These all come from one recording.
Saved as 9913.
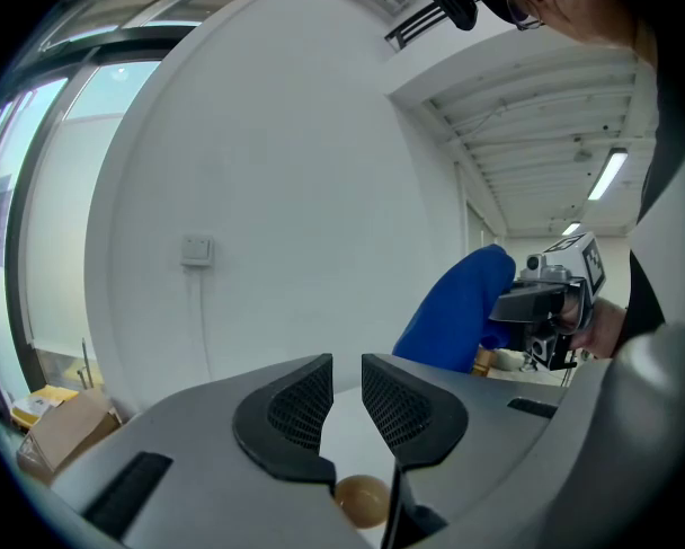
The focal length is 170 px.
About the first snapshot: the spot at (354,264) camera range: 71 centimeters
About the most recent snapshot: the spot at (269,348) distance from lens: 52 centimeters
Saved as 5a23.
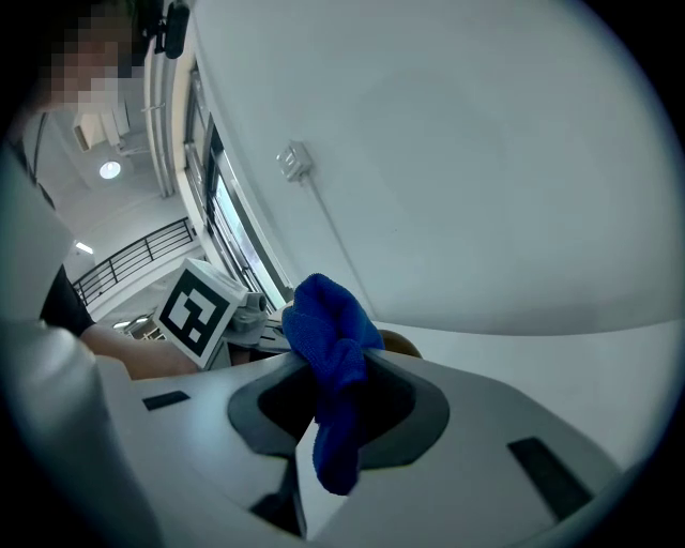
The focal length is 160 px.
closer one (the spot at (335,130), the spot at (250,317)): The spot at (250,317)
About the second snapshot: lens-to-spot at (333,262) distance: 50 centimeters
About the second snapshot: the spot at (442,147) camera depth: 20 centimeters
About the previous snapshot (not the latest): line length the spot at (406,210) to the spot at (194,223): 99 centimeters
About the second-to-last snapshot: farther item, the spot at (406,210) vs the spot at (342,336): The spot at (406,210)
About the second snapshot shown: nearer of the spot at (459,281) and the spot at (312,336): The spot at (312,336)
